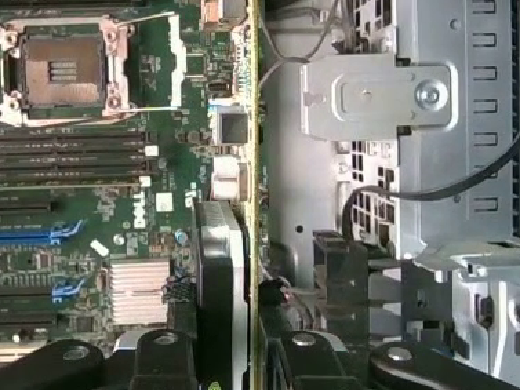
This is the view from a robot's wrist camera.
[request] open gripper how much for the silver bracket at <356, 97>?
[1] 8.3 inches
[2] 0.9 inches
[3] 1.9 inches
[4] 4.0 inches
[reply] 3
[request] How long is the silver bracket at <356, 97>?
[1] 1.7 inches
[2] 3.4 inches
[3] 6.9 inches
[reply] 2
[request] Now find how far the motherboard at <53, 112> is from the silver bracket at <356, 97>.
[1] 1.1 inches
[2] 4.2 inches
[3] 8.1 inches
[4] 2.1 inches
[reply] 3
